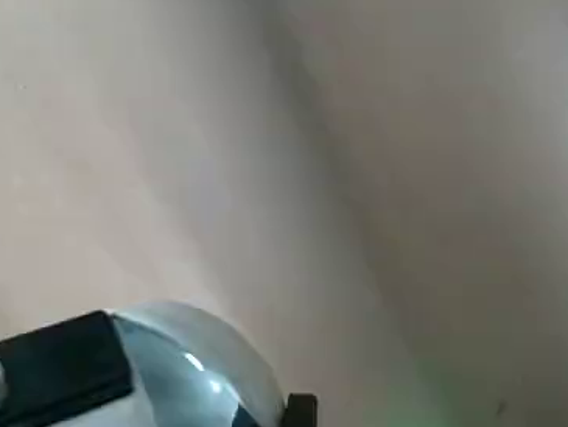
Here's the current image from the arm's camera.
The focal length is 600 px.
pixel 195,186 distance from lens: 421 millimetres.
camera-to-pixel 248,74 distance: 340 millimetres.
pixel 487,203 vs pixel 526,404 nearer: Pixel 487,203.
